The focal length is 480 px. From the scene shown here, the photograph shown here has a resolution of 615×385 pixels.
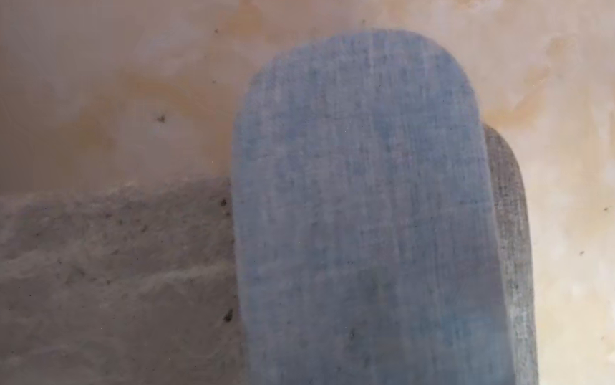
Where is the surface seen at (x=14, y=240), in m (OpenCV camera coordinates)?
(-0.059, 0.009, 0.127)

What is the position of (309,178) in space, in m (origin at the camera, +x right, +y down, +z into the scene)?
(0.002, -0.003, 0.109)

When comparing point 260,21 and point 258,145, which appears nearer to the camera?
point 258,145

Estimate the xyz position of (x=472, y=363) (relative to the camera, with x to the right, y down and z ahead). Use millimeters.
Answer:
(35, 35, 99)

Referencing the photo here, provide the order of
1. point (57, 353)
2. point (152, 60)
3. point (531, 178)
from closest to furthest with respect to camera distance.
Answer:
point (57, 353)
point (152, 60)
point (531, 178)

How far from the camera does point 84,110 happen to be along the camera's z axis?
16.1 centimetres

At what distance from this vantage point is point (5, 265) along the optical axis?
0.414 feet

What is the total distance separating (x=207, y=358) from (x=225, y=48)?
0.09 m

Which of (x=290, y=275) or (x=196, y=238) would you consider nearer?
(x=290, y=275)

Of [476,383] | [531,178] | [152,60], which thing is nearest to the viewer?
[476,383]

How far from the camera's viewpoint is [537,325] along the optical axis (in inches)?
7.24

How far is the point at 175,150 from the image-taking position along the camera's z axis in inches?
6.45

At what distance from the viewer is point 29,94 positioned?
0.521 ft

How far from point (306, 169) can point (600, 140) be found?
6.12 inches

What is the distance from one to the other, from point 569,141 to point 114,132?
0.17m

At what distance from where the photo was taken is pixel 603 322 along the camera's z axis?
0.19 metres

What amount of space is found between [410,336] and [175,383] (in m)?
0.06

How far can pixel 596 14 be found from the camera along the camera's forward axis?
0.19 m

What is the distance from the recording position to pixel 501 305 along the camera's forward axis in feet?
0.33

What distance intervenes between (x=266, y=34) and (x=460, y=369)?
119mm

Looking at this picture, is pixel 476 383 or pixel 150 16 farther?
pixel 150 16

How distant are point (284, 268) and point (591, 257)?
5.94 inches

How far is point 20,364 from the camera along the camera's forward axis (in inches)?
4.95
